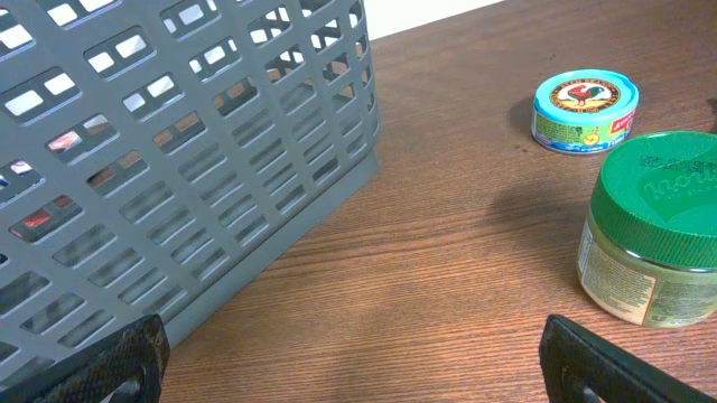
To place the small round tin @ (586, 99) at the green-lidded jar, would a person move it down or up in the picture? down
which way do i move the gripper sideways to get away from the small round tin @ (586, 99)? left
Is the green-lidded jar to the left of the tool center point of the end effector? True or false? false
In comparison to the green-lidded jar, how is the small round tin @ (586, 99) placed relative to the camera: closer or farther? farther
